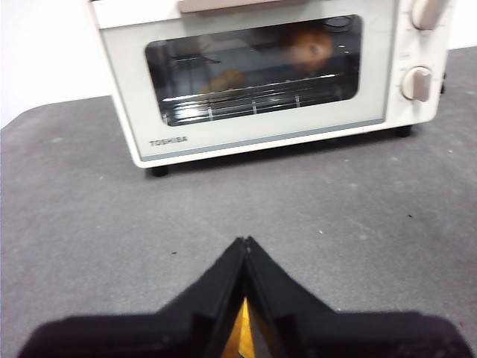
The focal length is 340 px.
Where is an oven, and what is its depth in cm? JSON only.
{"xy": [219, 77], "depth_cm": 35.4}
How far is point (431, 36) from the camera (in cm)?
35.2
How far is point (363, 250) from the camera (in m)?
0.286
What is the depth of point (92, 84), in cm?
73.8
